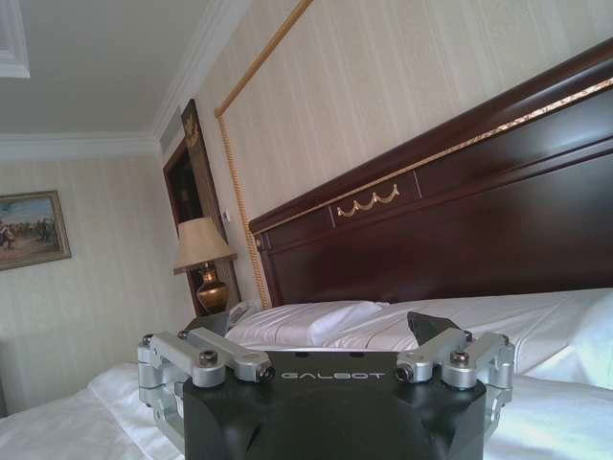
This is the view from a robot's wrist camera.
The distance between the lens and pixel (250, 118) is 2.177m.
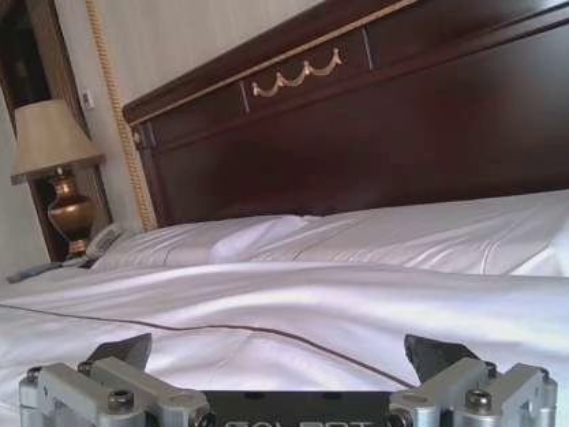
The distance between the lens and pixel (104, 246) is 2.192m.
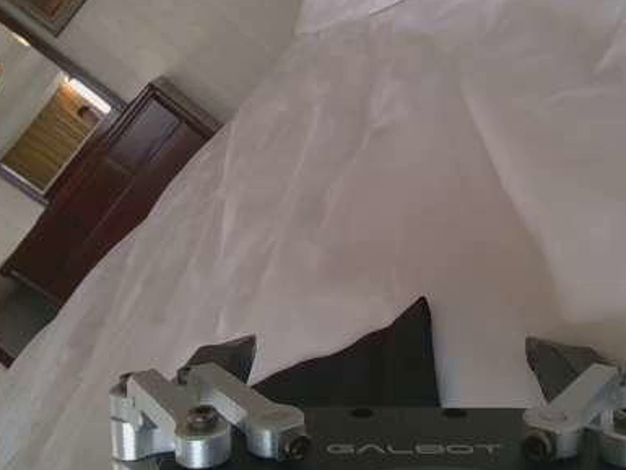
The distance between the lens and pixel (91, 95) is 3.333m.
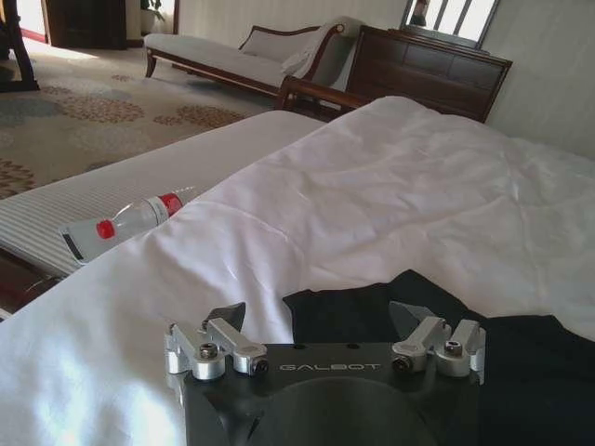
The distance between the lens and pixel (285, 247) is 0.417m.
